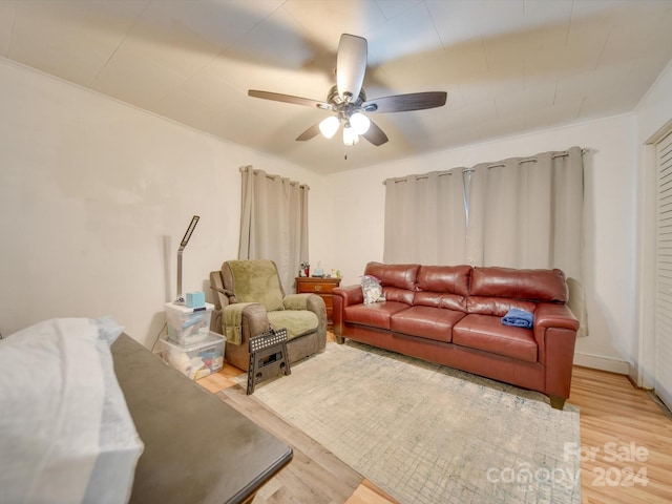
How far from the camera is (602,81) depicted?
6.70 ft

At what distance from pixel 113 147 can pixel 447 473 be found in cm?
351

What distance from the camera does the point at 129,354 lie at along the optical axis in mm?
1197

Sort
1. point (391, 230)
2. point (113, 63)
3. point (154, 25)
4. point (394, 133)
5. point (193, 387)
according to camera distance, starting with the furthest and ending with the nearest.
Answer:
point (391, 230) > point (394, 133) > point (113, 63) > point (154, 25) > point (193, 387)

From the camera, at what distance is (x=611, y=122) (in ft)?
8.42

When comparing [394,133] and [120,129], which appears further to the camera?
[394,133]

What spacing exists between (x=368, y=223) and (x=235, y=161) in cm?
213

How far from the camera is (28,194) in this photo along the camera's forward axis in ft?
6.44

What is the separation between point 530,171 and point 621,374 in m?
2.18

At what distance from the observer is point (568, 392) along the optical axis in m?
1.86

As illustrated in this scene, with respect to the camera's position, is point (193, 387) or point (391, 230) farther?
point (391, 230)

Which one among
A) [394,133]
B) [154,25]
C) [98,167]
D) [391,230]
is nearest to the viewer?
[154,25]

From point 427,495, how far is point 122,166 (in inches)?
131

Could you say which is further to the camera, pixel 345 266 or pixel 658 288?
pixel 345 266

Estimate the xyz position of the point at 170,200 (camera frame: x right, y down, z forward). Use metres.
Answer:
(-1.74, -0.55, 2.73)

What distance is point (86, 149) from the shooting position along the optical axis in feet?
7.27

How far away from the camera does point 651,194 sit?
224 cm

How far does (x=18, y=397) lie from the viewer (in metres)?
0.46

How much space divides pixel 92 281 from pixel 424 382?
9.94 ft

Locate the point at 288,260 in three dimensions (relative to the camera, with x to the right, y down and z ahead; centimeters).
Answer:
(-71, 13, 383)

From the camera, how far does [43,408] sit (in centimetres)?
45

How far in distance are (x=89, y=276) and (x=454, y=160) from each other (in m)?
4.11

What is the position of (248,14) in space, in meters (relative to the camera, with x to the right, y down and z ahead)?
(-0.51, -1.37, 1.50)
